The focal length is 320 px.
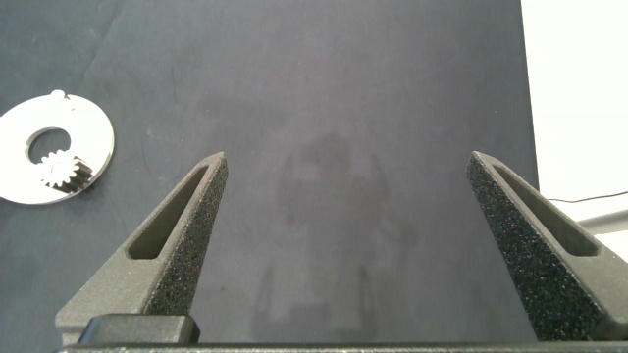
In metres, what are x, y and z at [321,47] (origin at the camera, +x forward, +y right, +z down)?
(0.445, 0.004, -0.181)

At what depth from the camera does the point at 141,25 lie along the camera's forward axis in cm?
43.7

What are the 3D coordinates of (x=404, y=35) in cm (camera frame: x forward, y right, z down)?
(46.2, 12.6, -20.6)

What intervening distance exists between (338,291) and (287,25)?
0.36m

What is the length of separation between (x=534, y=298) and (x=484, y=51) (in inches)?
18.60

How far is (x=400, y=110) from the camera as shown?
1.381 feet

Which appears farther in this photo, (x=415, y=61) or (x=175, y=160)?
(x=415, y=61)

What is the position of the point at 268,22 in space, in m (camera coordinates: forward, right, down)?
(0.453, -0.072, -0.222)

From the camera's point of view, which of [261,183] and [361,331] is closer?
[361,331]

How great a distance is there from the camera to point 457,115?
42.4cm

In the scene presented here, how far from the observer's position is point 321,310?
336 millimetres

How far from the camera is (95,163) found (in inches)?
14.34

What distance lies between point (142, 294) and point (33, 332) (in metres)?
0.37

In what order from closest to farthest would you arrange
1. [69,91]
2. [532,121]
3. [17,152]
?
[17,152], [69,91], [532,121]

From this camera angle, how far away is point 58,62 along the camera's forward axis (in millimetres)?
411

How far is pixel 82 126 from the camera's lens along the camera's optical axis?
378 mm

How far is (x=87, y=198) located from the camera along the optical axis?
1.172 feet

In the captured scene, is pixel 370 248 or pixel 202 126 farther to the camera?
pixel 202 126

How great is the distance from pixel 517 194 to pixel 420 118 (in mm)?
336

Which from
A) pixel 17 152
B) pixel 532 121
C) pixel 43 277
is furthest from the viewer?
pixel 532 121

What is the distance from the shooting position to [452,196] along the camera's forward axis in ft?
1.27

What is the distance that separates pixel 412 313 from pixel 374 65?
319 mm

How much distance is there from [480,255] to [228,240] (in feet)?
0.95
